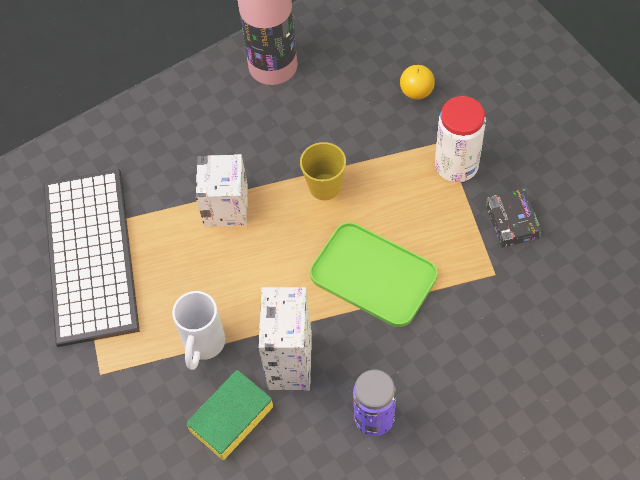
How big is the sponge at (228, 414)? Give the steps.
Actual size ≈ 11.4 cm
Edges: (203, 442), (256, 385)
Size in the image = √((256 − 203)² + (442 − 385)²) = 78 px
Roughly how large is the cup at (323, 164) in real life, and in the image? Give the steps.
Actual size ≈ 9.4 cm
Edges: (323, 142), (323, 199)
Size in the image = 199 − 142 = 57 px
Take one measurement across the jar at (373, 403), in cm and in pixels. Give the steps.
Actual size ≈ 5.7 cm
Edges: (354, 403), (395, 403)
Size in the image = 395 − 354 = 41 px
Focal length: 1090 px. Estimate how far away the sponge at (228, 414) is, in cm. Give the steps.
Distance from the camera = focal length × actual size / size in the image = 1090 × 11.4 / 78 = 159.3 cm
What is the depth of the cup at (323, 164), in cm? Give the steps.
Distance from the camera = focal length × actual size / size in the image = 1090 × 9.4 / 57 = 179.8 cm
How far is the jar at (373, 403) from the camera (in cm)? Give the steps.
Distance from the camera = focal length × actual size / size in the image = 1090 × 5.7 / 41 = 151.5 cm
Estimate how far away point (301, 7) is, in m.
2.007
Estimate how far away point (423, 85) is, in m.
1.854
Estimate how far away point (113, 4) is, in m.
3.103
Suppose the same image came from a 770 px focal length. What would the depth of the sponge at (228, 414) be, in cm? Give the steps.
Distance from the camera = focal length × actual size / size in the image = 770 × 11.4 / 78 = 112.5 cm
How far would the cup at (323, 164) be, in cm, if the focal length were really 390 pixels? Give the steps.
Distance from the camera = focal length × actual size / size in the image = 390 × 9.4 / 57 = 64.3 cm
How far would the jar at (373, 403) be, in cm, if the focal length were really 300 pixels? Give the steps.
Distance from the camera = focal length × actual size / size in the image = 300 × 5.7 / 41 = 41.7 cm
